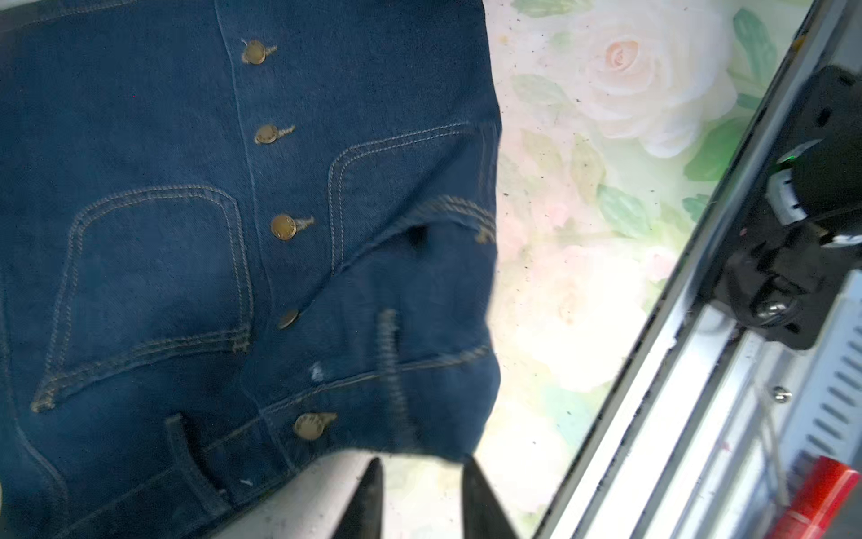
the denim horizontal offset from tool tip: 15cm left.
